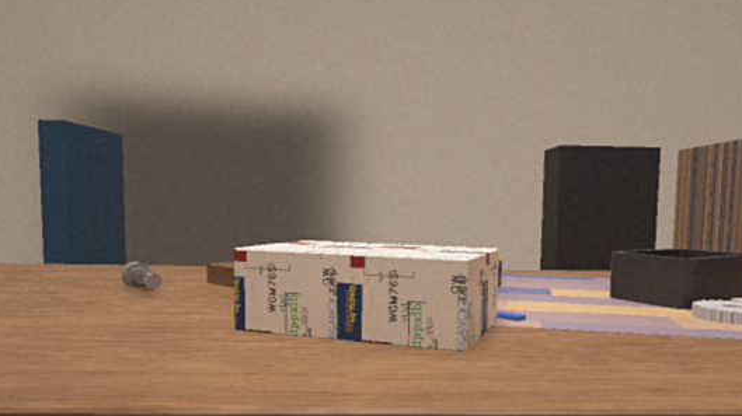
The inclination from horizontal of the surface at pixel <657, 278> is 90°.
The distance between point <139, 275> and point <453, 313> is 361 mm.
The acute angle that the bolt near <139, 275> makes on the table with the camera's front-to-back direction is 35°.
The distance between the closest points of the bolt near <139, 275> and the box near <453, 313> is 162 mm.
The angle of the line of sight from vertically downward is 89°.
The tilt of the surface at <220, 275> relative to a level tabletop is 89°.
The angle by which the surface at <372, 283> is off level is 90°.
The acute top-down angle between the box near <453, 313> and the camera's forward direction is 67°.
